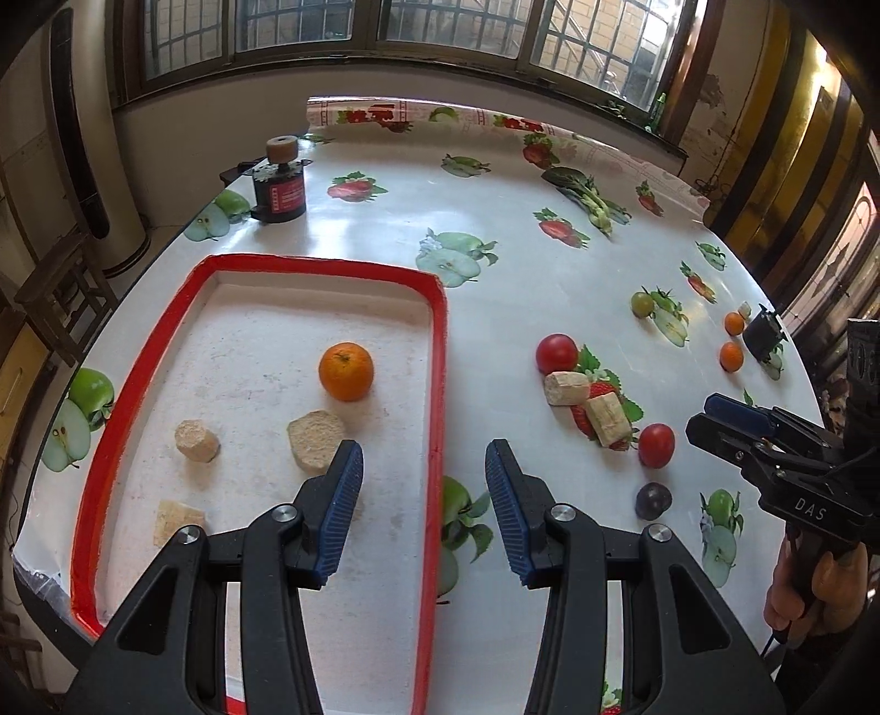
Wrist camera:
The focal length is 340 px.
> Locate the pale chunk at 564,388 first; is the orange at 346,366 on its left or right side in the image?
Left.
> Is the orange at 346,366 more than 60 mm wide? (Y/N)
N.
